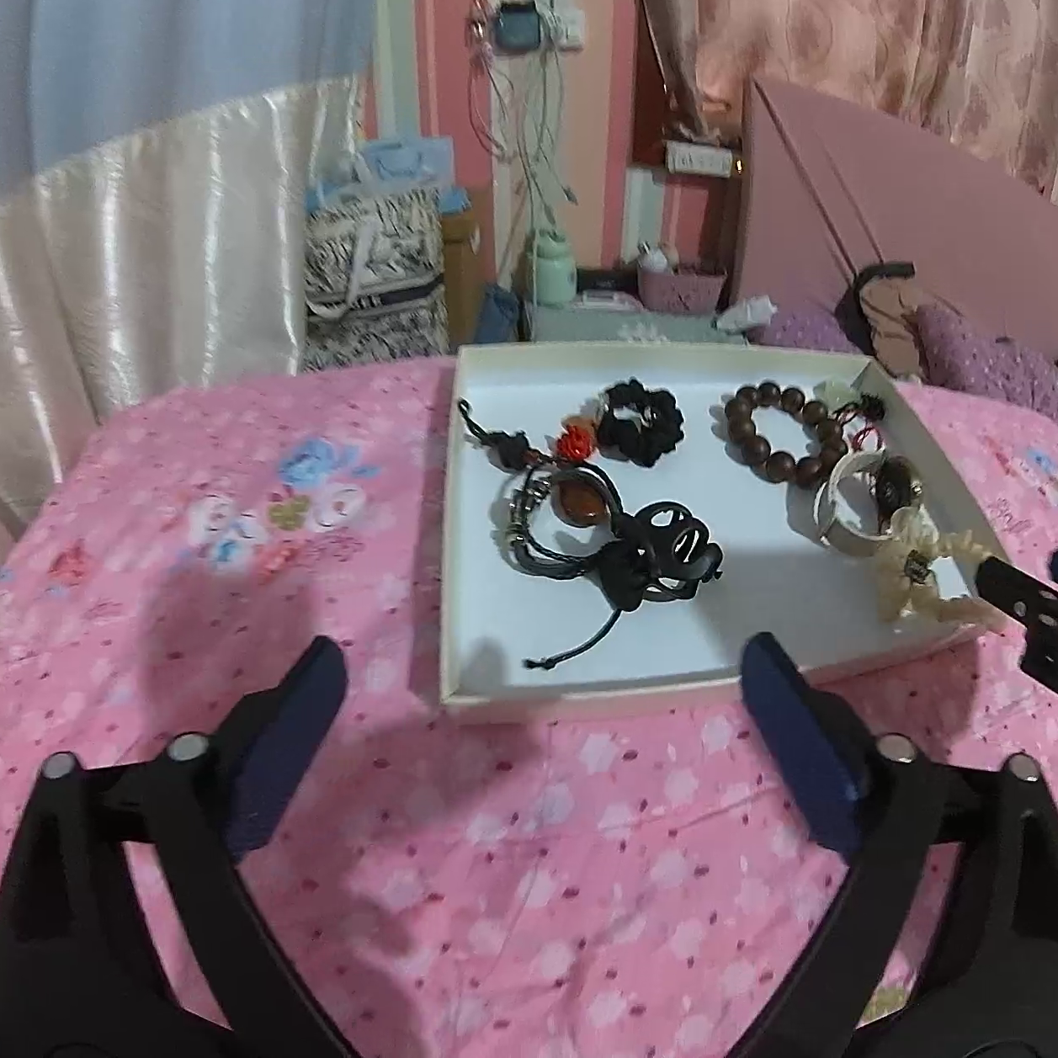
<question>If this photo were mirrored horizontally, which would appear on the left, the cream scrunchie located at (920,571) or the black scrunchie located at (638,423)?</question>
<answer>the cream scrunchie</answer>
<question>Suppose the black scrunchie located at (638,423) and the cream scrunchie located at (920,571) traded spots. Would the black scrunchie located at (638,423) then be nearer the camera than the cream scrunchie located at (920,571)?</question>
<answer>yes</answer>
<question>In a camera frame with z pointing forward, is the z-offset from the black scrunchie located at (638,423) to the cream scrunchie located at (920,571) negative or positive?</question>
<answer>negative</answer>
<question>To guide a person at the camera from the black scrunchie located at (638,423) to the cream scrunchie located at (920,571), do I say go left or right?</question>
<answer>right</answer>
